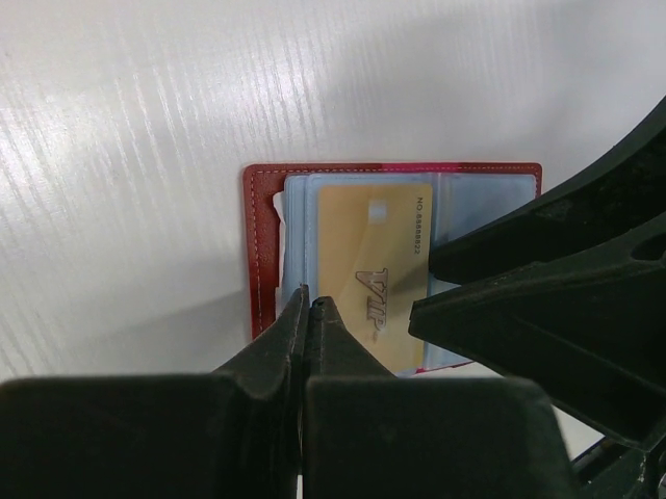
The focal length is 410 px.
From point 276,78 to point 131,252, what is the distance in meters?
0.081

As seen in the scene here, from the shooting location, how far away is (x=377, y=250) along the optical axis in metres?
0.169

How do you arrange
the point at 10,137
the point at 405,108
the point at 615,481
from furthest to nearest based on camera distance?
the point at 615,481, the point at 405,108, the point at 10,137

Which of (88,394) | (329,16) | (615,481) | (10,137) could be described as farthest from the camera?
(615,481)

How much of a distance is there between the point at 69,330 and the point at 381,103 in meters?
0.144

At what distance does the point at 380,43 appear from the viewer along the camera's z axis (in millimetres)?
165

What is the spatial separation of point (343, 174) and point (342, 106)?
0.027 meters

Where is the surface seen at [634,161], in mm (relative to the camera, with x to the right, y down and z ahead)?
(101, -31, 136)

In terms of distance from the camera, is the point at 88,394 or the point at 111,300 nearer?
the point at 88,394

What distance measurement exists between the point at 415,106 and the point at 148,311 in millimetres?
137

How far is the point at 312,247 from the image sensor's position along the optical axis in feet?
0.517

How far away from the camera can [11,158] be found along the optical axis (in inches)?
4.76

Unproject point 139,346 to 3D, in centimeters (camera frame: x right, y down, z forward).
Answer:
(-7.1, 3.3, 14.6)

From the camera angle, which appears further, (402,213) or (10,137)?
(402,213)

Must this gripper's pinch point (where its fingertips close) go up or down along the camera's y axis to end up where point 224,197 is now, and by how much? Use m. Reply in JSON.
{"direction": "up", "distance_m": 0.040}

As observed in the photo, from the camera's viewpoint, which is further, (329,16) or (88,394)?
(329,16)

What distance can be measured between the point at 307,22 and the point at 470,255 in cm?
11.3

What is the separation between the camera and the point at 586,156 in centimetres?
23.2

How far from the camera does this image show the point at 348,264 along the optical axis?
0.164 meters

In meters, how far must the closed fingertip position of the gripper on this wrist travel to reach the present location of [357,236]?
0.033

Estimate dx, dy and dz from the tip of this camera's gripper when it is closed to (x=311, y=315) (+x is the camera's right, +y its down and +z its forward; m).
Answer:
(-0.001, -0.001, -0.031)

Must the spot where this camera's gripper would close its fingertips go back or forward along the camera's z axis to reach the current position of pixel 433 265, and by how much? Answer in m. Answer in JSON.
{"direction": "forward", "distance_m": 0.034}

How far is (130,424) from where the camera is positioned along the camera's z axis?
0.031 meters

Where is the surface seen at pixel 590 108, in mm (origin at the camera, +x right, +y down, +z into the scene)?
(143, -82, 227)

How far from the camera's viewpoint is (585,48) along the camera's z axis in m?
0.217

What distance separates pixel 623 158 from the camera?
0.455ft
